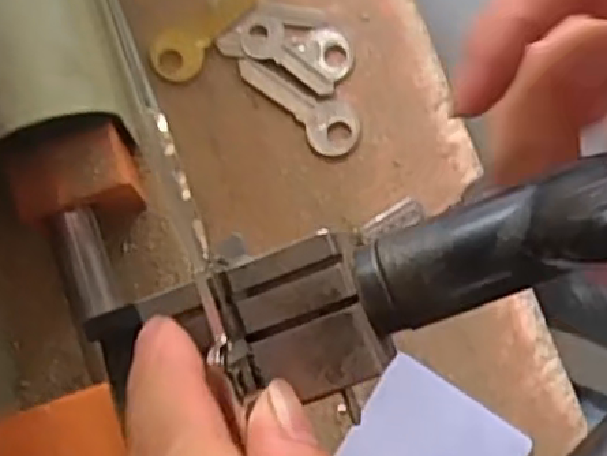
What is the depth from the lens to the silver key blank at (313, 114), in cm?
31.5
